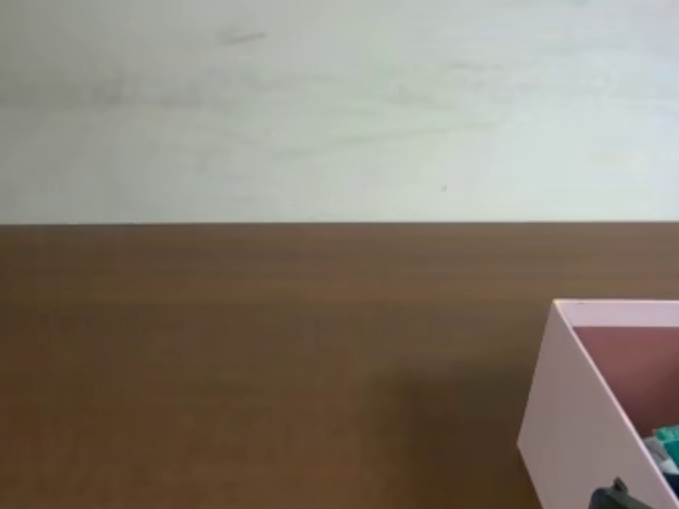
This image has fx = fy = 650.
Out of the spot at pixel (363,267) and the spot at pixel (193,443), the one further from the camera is the spot at pixel (363,267).
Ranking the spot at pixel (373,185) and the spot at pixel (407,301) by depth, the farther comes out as the spot at pixel (373,185).
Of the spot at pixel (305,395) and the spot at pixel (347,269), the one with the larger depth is the spot at pixel (347,269).
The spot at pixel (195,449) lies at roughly 34.0 centimeters from the camera.
